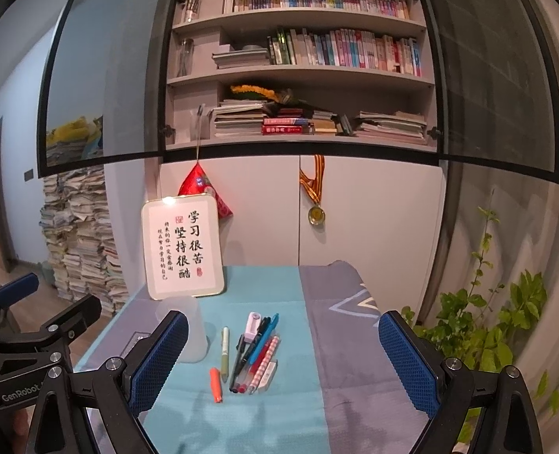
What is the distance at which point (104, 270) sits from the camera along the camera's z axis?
3.393 feet

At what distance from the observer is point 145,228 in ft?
1.713

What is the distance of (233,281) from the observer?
0.605m

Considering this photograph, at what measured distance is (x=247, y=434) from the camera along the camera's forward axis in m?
0.217

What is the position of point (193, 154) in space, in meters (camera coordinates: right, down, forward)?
(-0.314, -0.268, 0.816)

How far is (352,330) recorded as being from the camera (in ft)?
1.364

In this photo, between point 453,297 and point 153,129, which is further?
point 153,129

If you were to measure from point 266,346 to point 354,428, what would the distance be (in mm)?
204

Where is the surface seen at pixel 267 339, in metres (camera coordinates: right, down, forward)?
(-0.022, 0.195, 0.390)

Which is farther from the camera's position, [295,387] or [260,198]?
[260,198]

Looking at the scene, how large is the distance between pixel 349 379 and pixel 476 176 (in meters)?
0.779

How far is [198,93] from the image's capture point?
80.7 cm

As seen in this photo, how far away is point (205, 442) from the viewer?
7.78 inches

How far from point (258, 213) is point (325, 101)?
1.925ft

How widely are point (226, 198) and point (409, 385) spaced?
80.4 centimetres

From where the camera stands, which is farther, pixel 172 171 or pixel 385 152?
pixel 172 171

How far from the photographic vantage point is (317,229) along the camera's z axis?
2.705 feet
